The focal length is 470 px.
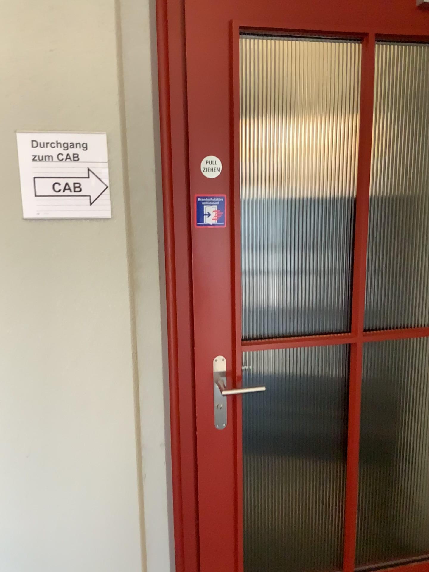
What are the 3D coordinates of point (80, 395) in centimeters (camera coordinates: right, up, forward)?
(-37, -32, 131)

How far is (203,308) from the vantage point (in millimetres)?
1395

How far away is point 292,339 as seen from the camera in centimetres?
149

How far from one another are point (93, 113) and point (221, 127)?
1.12 ft

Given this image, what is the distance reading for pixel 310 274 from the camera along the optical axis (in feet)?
13.7

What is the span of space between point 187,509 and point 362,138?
1.26 meters

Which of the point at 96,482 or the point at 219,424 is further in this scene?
the point at 219,424

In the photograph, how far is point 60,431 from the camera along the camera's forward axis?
131 centimetres

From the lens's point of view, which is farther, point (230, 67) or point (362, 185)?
point (362, 185)

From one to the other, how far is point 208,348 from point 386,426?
3.93ft

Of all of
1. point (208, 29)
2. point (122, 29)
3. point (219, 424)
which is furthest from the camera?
point (219, 424)

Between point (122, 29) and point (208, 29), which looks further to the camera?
point (208, 29)

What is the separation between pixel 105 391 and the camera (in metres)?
1.32

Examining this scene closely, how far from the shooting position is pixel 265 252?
4.32m

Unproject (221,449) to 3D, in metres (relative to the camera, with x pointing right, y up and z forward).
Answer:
(0.02, -0.53, 1.47)

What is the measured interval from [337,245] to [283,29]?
3.17 meters

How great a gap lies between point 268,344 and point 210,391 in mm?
229

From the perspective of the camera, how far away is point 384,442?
2.17 metres

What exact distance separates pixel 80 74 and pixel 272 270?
320 cm

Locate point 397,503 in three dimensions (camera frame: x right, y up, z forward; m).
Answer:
(0.82, -0.99, 2.10)

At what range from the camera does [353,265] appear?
147 cm

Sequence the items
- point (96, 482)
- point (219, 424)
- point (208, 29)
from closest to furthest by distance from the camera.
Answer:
point (208, 29), point (96, 482), point (219, 424)

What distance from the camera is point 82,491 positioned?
1353 mm
